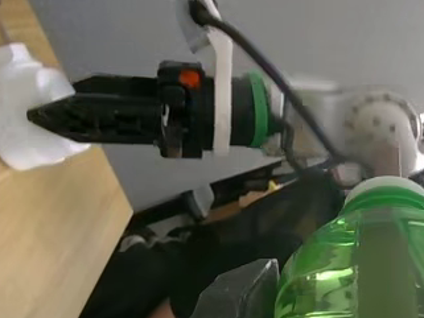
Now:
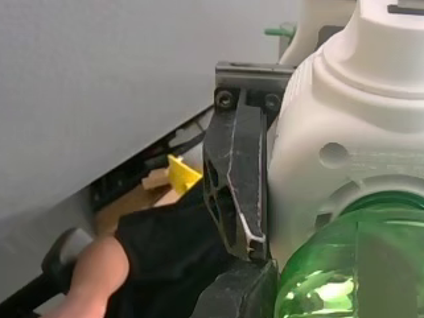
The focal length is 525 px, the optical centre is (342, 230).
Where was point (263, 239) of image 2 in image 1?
moved
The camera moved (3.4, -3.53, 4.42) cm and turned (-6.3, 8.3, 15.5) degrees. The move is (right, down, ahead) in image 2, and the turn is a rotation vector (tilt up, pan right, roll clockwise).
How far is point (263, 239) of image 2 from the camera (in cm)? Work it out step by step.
Match in image 1: it moved, so can't triangulate
Estimated depth: about 10.2 cm
